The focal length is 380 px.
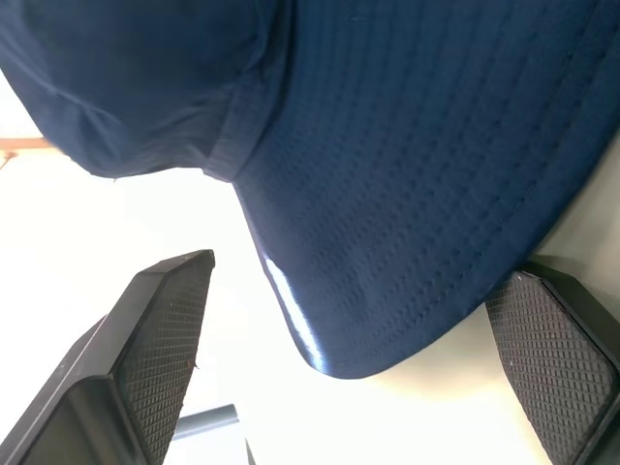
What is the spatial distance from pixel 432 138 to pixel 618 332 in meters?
0.054

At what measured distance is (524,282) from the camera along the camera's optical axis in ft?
0.255

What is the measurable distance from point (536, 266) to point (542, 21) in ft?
0.157

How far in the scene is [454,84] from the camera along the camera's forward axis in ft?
0.275

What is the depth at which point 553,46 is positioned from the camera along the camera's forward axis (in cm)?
6.5

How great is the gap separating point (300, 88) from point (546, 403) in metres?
0.124

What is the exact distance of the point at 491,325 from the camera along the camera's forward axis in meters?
0.089

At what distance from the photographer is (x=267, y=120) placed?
6.50 inches

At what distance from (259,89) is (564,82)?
0.116 meters

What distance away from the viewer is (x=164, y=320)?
0.234ft

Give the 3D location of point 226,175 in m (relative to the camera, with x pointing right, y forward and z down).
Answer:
(-0.045, 0.203, -0.031)

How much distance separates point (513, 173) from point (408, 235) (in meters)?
0.033

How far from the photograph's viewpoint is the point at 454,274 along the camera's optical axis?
0.094m

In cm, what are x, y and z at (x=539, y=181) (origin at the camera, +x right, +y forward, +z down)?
(4.6, 7.6, -1.1)

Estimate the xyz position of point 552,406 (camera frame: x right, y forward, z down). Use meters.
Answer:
(0.045, 0.070, 0.032)

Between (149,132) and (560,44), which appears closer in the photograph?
(560,44)

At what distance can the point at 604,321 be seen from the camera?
6.5 centimetres

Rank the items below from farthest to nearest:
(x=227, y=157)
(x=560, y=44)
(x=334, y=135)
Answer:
(x=227, y=157) > (x=334, y=135) > (x=560, y=44)

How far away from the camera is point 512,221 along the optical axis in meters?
0.082

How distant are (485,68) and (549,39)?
13 mm

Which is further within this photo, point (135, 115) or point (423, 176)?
point (135, 115)

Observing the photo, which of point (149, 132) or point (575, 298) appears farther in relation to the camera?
point (149, 132)

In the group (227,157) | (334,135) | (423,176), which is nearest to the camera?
(423,176)
